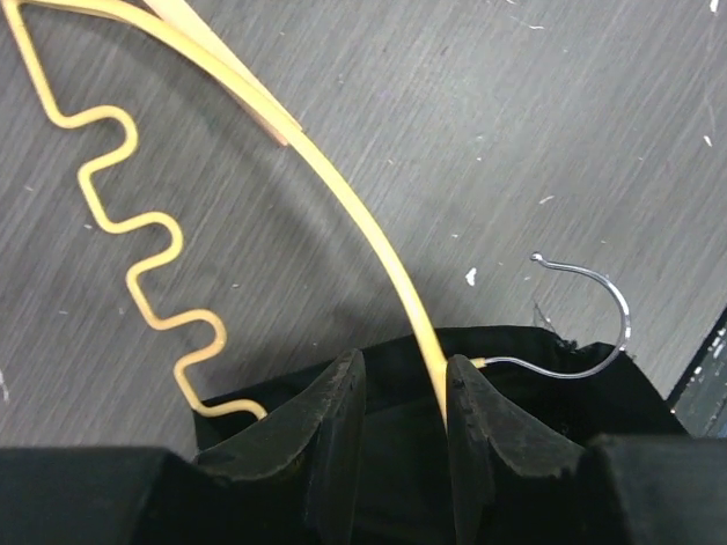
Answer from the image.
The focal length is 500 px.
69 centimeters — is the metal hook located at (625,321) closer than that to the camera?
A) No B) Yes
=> B
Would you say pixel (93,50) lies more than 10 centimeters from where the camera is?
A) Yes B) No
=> A
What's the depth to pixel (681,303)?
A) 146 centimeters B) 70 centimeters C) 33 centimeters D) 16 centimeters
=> C
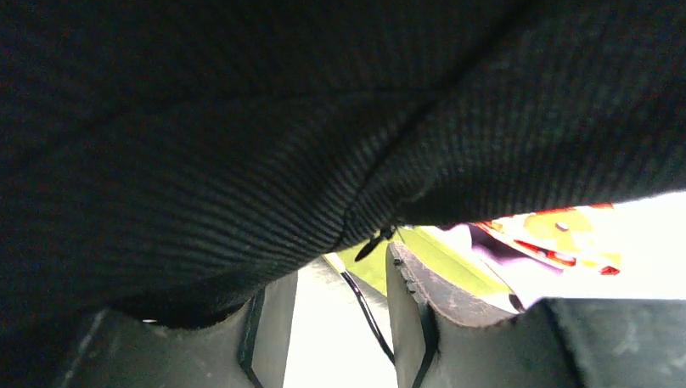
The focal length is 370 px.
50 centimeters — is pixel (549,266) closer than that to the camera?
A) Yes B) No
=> A
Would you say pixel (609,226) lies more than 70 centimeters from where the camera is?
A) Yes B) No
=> B
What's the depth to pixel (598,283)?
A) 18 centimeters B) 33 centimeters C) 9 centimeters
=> B
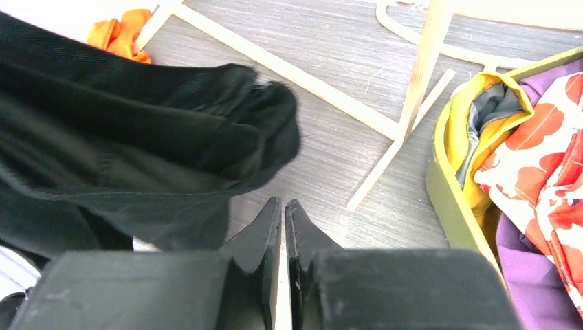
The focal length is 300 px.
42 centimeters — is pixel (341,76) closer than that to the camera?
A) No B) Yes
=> A
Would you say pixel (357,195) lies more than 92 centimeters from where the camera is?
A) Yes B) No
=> B
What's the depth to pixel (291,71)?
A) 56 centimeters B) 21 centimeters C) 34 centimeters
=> A
